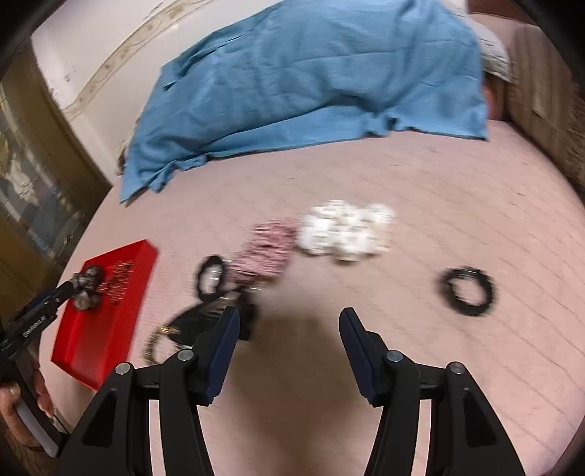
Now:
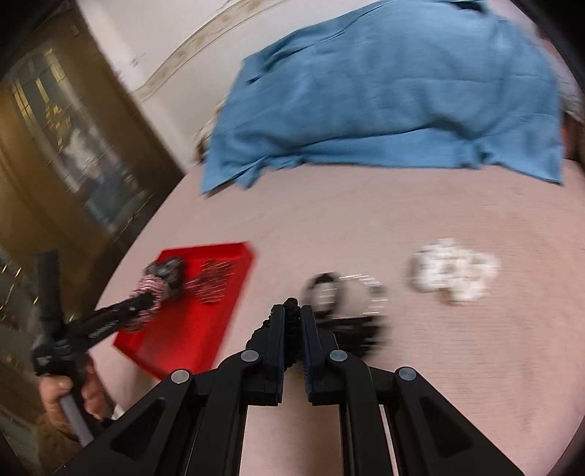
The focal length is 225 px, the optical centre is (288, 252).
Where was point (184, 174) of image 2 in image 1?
[109, 188]
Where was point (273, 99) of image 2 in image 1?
[182, 102]
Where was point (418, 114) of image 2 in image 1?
[316, 93]
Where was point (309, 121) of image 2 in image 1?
[212, 117]
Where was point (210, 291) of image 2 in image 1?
[117, 291]
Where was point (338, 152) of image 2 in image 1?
[241, 144]
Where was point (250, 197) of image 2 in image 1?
[160, 199]
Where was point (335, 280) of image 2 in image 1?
[221, 262]
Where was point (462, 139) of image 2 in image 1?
[368, 112]
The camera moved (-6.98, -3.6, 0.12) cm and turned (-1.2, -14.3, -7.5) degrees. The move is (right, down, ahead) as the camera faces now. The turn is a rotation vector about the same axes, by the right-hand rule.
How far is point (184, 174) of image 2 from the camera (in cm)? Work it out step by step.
Same point in image 1: (109, 188)
Lens distortion: too large to triangulate
Depth by eye ≈ 117.4 cm
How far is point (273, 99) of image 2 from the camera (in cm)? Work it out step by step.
Same point in image 1: (182, 102)
Lens distortion: too large to triangulate
Depth by eye ≈ 49.0 cm
